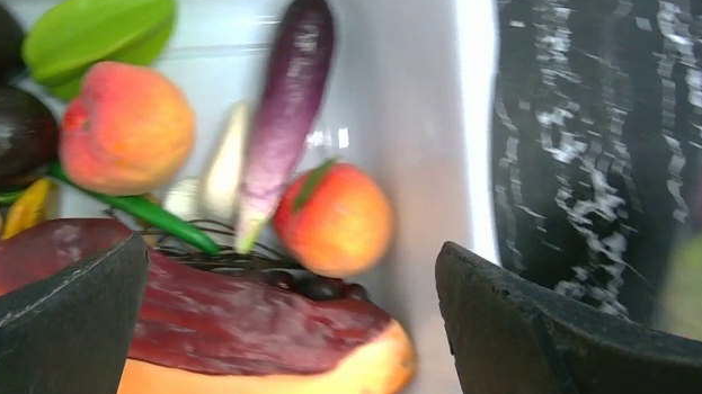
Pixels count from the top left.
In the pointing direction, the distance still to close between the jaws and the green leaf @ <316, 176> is 10.9 centimetres.
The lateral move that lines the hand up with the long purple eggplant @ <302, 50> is 0.5 centimetres right.
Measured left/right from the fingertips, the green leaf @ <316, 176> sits 1.3 centimetres right.
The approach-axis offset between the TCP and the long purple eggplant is 17.9 centimetres.
